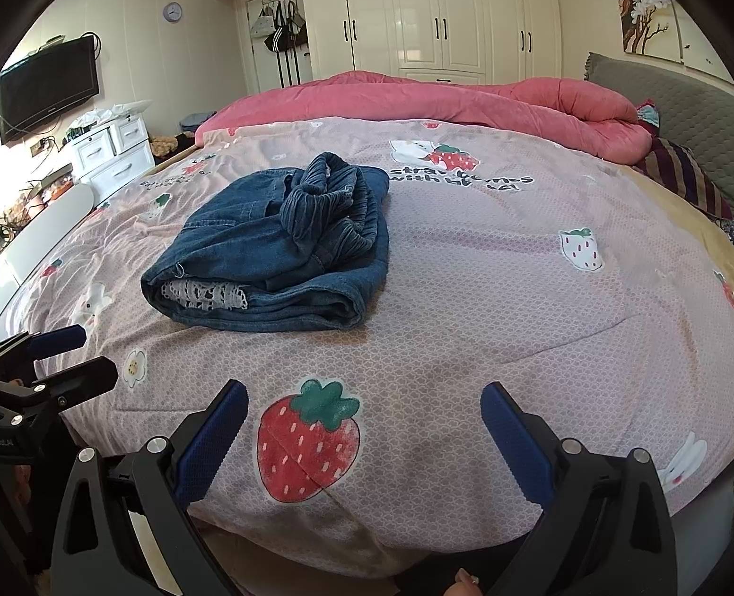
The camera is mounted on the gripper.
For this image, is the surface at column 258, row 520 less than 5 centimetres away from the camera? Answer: no
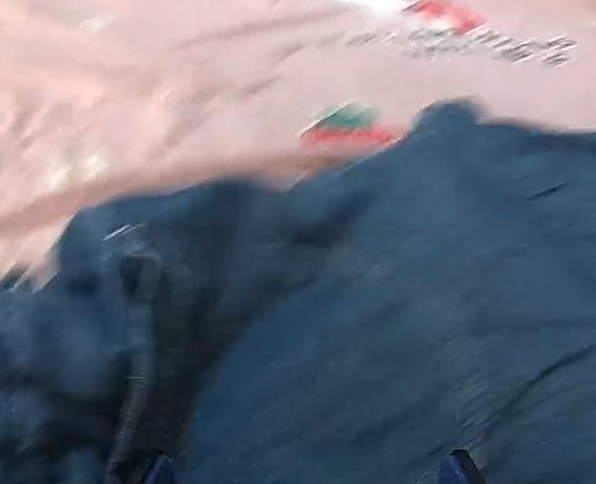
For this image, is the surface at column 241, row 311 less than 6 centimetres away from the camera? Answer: no
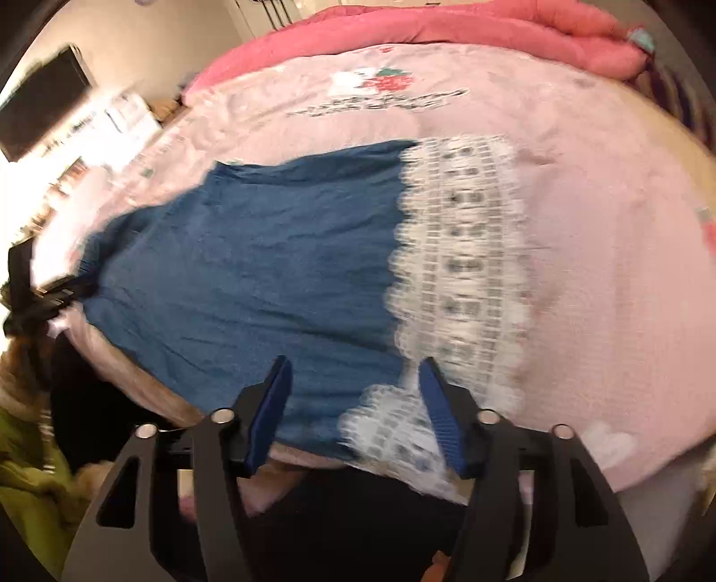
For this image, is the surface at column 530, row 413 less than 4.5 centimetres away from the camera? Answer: no
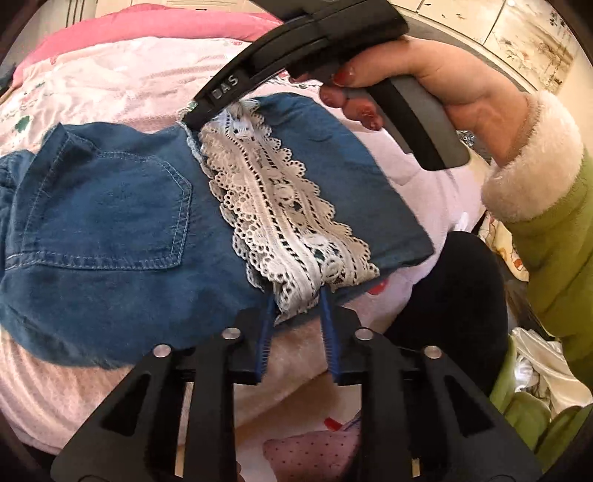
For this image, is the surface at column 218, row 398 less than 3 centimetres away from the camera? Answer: no
